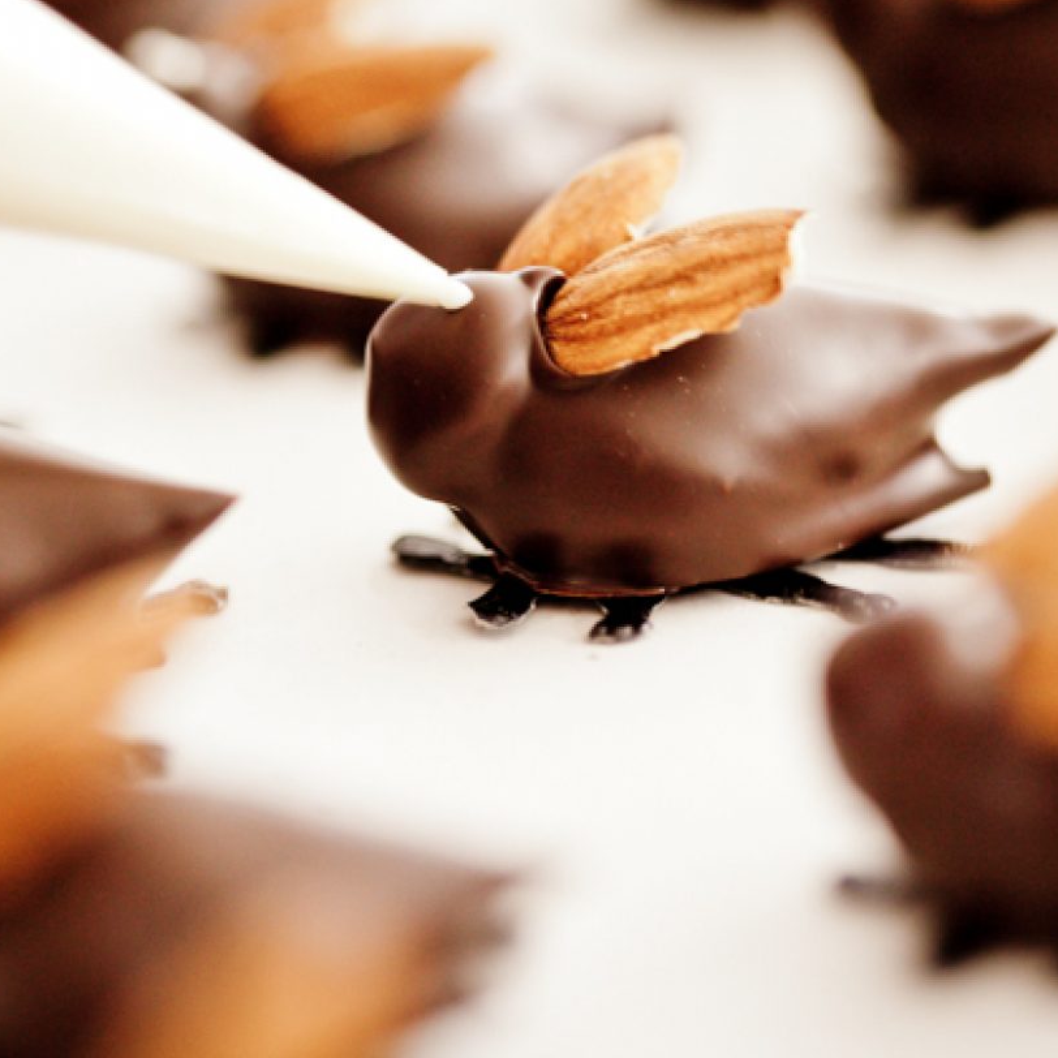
Q1. Which is further into the scene, the whole almond near (29, 731) or the chocolate leg near (811, 593)? Reply in plain English.
A1. It would be the chocolate leg.

Q2. How far is the white piping cone from me, looking through this camera, in millimeters? No need to be exact. Reply in plain English.
A2. Somewhere near 175mm.

